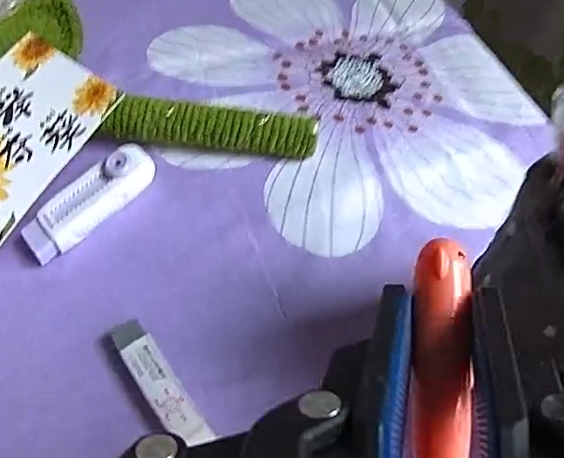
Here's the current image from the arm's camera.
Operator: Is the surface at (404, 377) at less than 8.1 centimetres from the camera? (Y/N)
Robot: N
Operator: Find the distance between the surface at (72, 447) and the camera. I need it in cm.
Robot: Its depth is about 20.6 centimetres.
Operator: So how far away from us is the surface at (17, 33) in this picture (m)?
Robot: It's about 0.296 metres away.
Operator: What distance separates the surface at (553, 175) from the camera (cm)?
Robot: 16.2 centimetres, roughly.
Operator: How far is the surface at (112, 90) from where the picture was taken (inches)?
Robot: Maybe 10.8 inches.
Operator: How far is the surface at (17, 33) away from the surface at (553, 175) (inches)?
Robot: I'd say 12.3 inches.
